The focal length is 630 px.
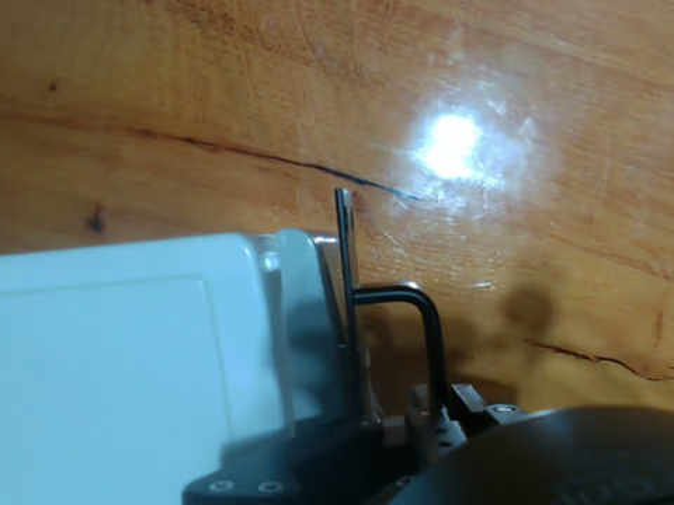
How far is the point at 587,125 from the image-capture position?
0.36 meters

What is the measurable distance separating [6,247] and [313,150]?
0.20 metres

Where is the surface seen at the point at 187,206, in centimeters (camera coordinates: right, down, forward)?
(-9.1, -2.8, 38.5)

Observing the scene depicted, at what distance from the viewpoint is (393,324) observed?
1.232 ft

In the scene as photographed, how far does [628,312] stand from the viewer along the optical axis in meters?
0.36

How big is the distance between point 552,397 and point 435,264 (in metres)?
0.10

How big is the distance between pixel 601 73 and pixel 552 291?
0.412 ft

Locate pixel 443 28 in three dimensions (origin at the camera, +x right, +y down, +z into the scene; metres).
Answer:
(0.061, -0.129, 0.367)

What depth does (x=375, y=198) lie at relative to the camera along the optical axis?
1.226 feet

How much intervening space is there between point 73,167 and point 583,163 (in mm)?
303

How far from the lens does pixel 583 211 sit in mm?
363

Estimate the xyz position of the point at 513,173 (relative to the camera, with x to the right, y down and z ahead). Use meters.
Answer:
(0.101, -0.046, 0.366)

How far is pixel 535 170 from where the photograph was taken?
365 millimetres

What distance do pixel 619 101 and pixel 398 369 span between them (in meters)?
0.20

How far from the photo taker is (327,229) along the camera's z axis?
0.38 m

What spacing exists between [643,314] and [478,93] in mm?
157

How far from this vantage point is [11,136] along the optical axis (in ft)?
1.29

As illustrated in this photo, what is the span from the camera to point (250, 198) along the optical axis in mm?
381

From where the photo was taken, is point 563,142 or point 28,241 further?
point 28,241

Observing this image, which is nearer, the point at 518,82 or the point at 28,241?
the point at 518,82
